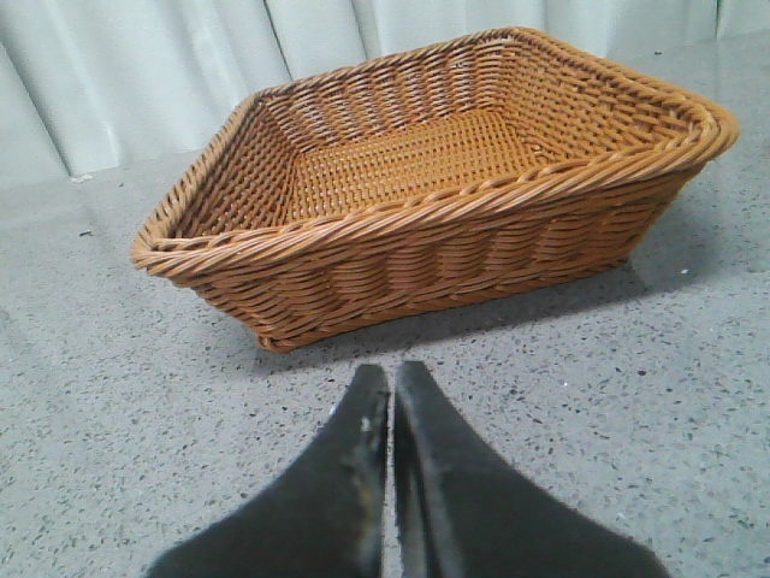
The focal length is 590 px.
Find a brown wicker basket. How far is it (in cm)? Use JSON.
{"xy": [493, 163], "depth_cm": 39.2}
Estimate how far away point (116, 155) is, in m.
0.688
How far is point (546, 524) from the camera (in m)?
0.061
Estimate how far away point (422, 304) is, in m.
0.265
